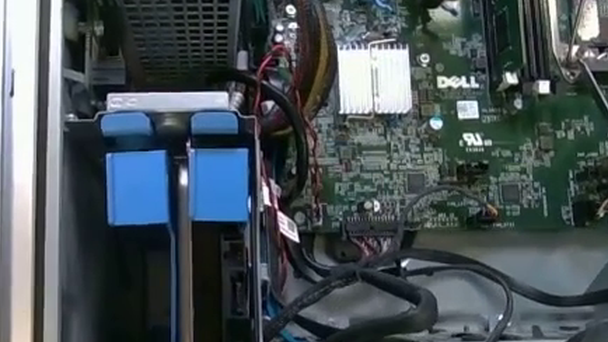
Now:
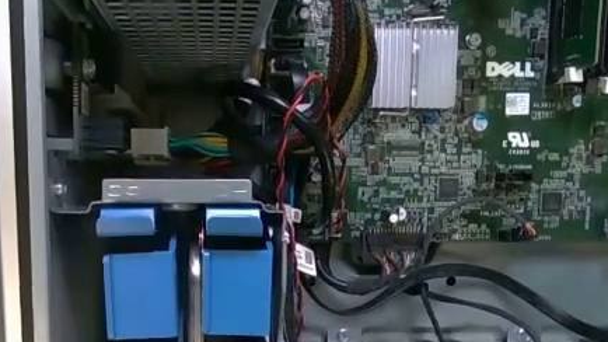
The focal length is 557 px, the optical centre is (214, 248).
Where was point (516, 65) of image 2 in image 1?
[462, 78]
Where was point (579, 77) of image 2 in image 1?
[514, 80]
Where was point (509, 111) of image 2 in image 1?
[461, 115]
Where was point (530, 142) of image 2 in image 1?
[483, 141]
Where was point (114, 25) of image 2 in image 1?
[119, 1]
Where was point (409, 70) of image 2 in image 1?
[371, 82]
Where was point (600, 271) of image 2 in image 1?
[566, 258]
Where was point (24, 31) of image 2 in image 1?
out of view
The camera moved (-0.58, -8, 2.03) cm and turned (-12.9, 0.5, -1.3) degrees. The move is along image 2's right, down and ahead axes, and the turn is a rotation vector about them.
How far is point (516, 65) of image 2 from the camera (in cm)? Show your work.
In image 1: (462, 78)
Lens distortion: small
Corrected for the turn = (462, 78) rotated by (12.9, -0.5, 1.3) degrees = (487, -64)
Disparity in y = -64 - 65 = -129 px
Pixels from centre = -64 - 248 = -312 px
Depth = (focal length · move down - pixels from centre · move ahead) / disparity = (557 · (-8) - (-312) · 2.03) / (-129) = (-4456 - (-633.36)) / (-129) = -3822.64 / (-129) = 29.6 cm
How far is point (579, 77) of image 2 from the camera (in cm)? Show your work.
In image 1: (514, 80)
Lens distortion: small
Corrected for the turn = (514, 80) rotated by (12.9, -0.5, 1.3) degrees = (543, -60)
Disparity in y = -60 - 77 = -137 px
Pixels from centre = -60 - 248 = -308 px
Depth = (focal length · move down - pixels from centre · move ahead) / disparity = (557 · (-8) - (-308) · 2.03) / (-137) = (-4456 - (-625.24)) / (-137) = -3830.76 / (-137) = 28.0 cm
